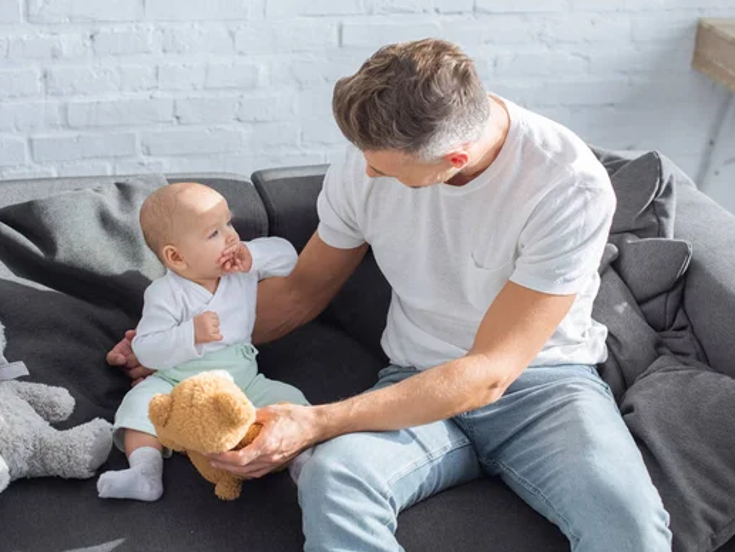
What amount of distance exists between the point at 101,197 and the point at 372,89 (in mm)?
804

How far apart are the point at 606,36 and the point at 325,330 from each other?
4.54ft

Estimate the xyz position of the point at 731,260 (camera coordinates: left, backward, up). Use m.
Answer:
(-0.71, -2.08, 0.03)

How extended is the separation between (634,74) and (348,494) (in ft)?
6.53

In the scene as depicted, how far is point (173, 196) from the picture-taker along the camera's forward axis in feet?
6.23

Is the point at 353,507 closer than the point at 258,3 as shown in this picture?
Yes

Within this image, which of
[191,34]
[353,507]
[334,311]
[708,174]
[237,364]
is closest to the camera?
[353,507]

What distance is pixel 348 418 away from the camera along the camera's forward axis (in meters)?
1.70

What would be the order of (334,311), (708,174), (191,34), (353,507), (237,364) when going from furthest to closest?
(708,174)
(191,34)
(334,311)
(237,364)
(353,507)

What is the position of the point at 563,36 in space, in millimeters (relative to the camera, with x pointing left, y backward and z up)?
(-563, -3059, 688)

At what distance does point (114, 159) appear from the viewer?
2878 millimetres

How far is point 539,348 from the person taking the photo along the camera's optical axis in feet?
5.68

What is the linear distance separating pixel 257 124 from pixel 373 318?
931 millimetres

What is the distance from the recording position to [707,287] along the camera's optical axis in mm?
2051

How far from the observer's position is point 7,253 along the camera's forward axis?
2.08m

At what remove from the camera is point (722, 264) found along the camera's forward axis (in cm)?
207

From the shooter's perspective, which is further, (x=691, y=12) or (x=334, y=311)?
(x=691, y=12)

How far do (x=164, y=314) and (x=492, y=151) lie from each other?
650 mm

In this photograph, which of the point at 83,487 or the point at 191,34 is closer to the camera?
the point at 83,487

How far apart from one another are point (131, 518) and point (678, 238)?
3.96 feet

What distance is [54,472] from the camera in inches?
70.1

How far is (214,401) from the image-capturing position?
159cm

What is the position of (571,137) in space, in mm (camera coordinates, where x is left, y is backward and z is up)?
(-346, -1799, 234)
